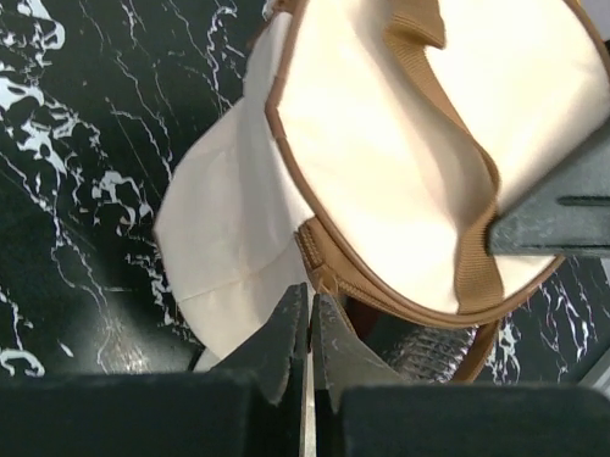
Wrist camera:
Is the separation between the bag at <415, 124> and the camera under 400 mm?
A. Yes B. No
A

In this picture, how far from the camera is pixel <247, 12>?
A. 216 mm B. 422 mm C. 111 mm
B

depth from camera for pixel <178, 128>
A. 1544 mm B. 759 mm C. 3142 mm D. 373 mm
D

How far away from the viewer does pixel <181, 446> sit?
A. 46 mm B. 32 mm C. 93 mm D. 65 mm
B

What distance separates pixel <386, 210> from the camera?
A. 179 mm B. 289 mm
A

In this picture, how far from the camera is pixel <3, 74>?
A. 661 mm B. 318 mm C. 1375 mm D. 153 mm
B

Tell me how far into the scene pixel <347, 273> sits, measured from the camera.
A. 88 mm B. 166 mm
B

